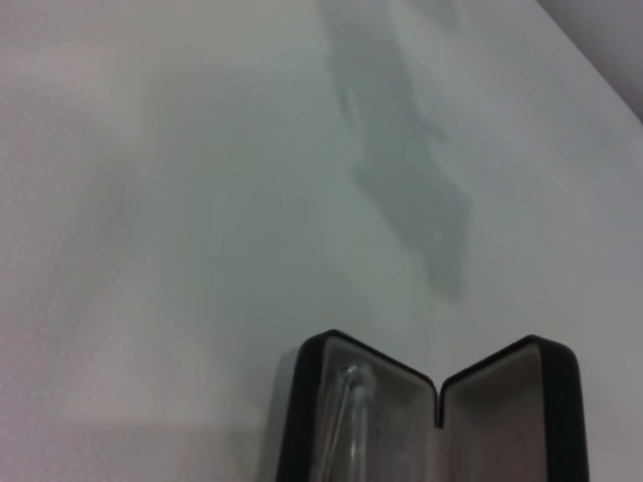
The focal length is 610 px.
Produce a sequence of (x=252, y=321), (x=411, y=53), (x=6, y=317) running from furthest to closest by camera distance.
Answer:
1. (x=411, y=53)
2. (x=252, y=321)
3. (x=6, y=317)

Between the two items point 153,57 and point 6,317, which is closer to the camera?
point 6,317

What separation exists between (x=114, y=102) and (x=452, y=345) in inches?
7.41

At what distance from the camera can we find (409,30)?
379mm

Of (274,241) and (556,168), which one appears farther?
(556,168)

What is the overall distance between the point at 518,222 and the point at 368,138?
0.127m

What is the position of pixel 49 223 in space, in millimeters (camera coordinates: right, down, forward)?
(-86, -6, 190)

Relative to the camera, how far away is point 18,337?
174 mm

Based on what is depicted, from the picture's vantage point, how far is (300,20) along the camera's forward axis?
30.8 cm

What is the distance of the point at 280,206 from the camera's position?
0.258 metres

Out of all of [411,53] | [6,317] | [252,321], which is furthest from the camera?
[411,53]

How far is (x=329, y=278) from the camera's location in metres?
0.262

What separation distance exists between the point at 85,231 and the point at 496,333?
218 mm

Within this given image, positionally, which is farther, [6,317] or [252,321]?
[252,321]

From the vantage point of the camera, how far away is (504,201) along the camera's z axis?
37.9 cm

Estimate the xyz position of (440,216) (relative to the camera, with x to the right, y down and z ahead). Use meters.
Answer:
(0.061, -0.014, 0.330)

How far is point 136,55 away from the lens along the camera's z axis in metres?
0.233

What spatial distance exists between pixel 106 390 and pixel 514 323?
231 millimetres

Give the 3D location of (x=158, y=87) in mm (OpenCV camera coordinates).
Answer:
(-65, -60, 236)

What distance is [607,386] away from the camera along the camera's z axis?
0.384 metres

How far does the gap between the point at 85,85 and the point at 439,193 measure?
0.192 metres

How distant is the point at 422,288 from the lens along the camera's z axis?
0.987ft

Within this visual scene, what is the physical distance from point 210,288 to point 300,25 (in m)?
0.155
